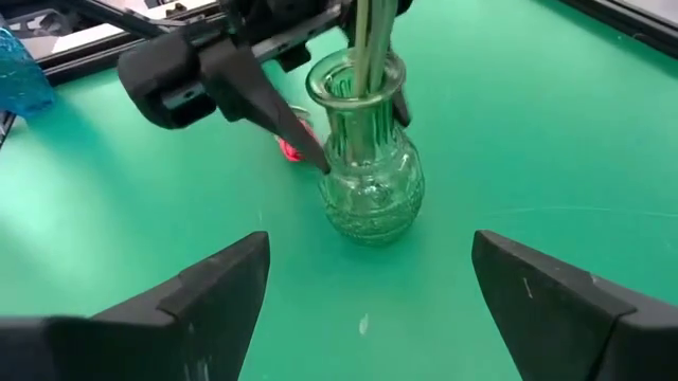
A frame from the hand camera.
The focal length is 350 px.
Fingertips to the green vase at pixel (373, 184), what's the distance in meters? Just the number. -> 0.104
